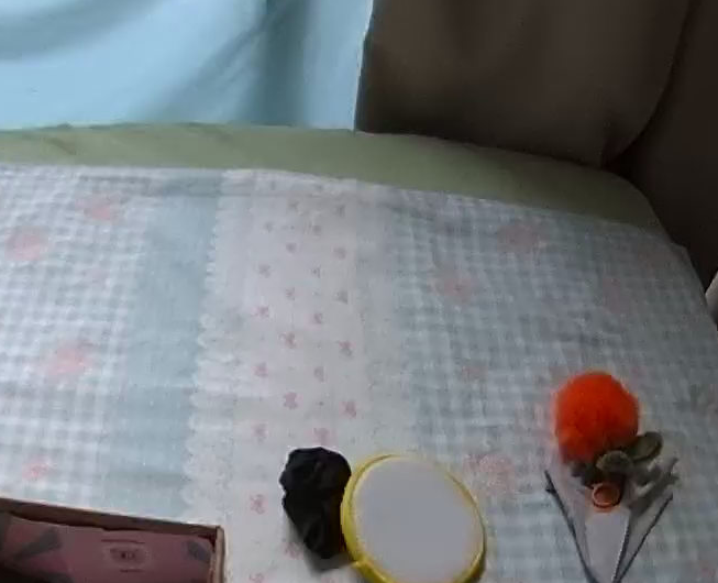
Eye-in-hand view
estimated depth of the orange pompom at (594, 414):
50.1 cm
estimated depth of the checked blue sheet at (94, 306):
58.8 cm
d(the orange pompom at (594, 414), the grey cloth at (621, 531)):
9.5 cm
closer to camera (the spot at pixel (707, 105) vs the black scrunchie at (316, 493)):
The black scrunchie at (316, 493)
straight-line distance the spot at pixel (707, 105) to the black scrunchie at (316, 493):
70.8 cm
